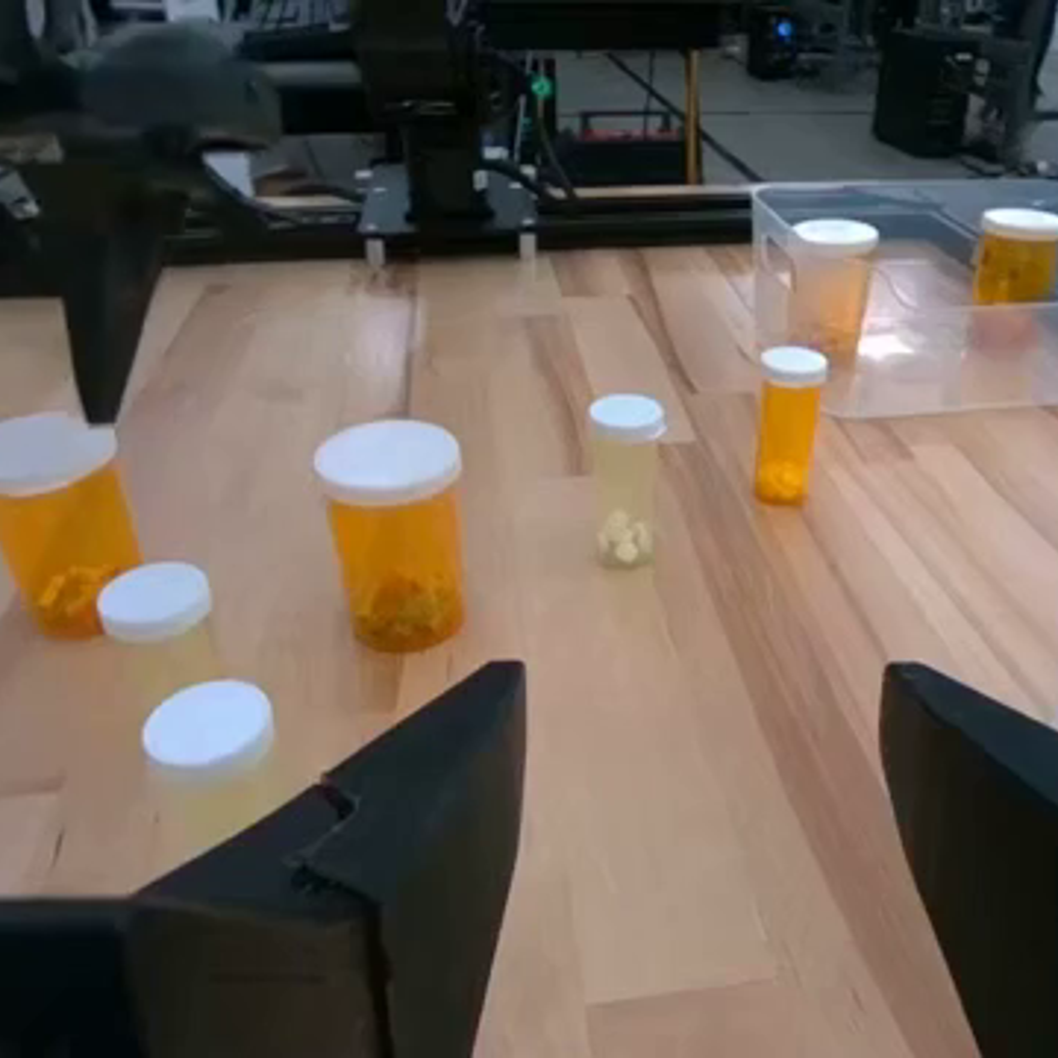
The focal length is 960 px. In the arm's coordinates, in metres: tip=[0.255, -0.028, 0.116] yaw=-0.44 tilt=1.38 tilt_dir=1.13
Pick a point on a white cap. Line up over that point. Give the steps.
White cap: at (386, 459)
Spot straight below the gripper: below the picture
Error right in the picture: about -0.086 m
Error up in the picture: about 0.186 m
Picture right, in the arm's axes = (cos(yaw), sin(yaw)) = (cos(-0.44), sin(-0.44)) = (0.905, -0.426)
Picture up, in the arm's axes = (-sin(yaw), cos(yaw)) = (0.426, 0.905)
Move = error right * picture right + error up * picture up = -0.086 * (0.905, -0.426) + 0.186 * (0.426, 0.905) = (0.001, 0.205) m
Goal = tip + move = (0.255, -0.028) + (0.001, 0.205) = (0.256, 0.177) m
Length of the move = sqrt(0.001^2 + 0.205^2) = 0.205 m
Lined up before the move (within 0.02 m)? 0.205 >= 0.02, so no
